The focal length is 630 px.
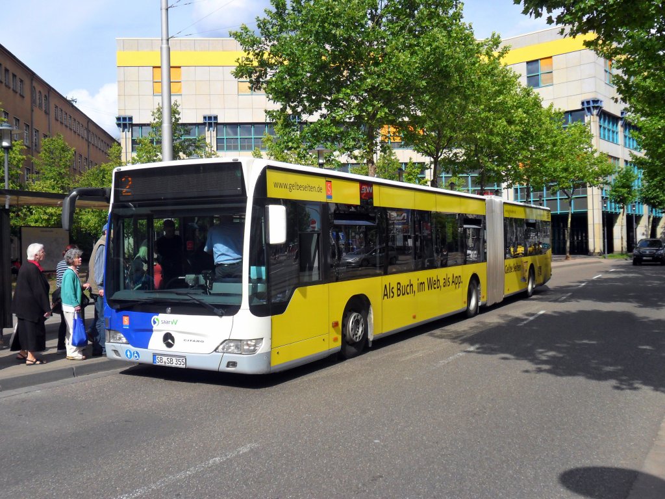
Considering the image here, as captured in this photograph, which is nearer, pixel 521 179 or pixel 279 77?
pixel 279 77

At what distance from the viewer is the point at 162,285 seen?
757cm

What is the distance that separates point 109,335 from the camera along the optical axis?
25.8ft

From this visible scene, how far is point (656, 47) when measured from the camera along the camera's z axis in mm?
11820

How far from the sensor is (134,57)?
49688 mm

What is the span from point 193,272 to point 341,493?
3851 mm

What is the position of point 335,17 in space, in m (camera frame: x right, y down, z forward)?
(0.08, -6.35, 17.36)

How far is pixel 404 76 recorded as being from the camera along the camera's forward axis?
58.4 ft

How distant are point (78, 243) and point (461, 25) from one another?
87.2 ft

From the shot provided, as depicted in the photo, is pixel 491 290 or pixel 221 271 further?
pixel 491 290

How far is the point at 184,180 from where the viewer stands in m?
7.48

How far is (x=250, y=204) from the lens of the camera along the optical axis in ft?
23.3

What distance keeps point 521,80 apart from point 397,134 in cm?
3539

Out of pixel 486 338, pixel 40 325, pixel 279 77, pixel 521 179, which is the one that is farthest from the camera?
pixel 521 179

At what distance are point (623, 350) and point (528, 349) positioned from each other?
1.45 meters

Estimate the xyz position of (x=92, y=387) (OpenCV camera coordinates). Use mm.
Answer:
(-2927, 1683, 7723)

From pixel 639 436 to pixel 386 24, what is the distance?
15499mm

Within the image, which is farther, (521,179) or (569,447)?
(521,179)

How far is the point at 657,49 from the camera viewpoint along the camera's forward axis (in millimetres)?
11695

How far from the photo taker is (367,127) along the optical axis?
19.7 m

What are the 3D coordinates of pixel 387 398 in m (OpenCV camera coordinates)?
(0.59, 1.60, 6.82)

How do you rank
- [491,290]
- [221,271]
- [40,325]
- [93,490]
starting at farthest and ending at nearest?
[491,290] > [40,325] > [221,271] > [93,490]

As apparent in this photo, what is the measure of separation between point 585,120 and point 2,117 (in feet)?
147
